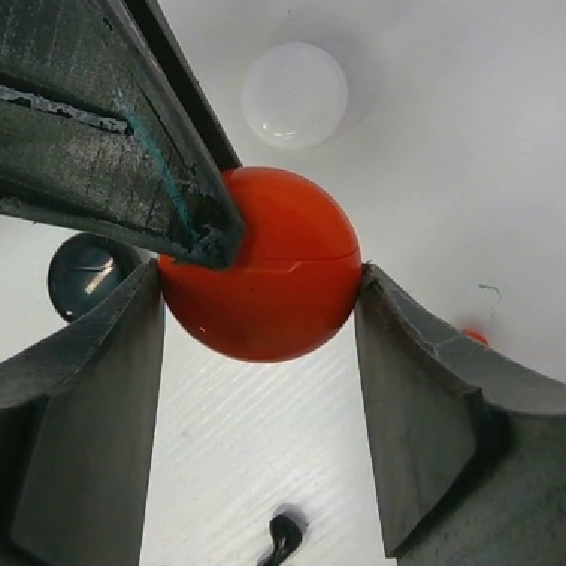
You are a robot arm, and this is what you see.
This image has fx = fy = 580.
What is the distance between the camera and the red disc at (285, 297), in cm?
The red disc at (285, 297) appears at a camera distance of 13.0 cm.
What would you say the width of the white disc at (294, 88) is, in cm?
The width of the white disc at (294, 88) is 4.8 cm.
In this picture, how far from the camera is the white disc at (294, 88), in cm?
The depth of the white disc at (294, 88) is 26.3 cm.
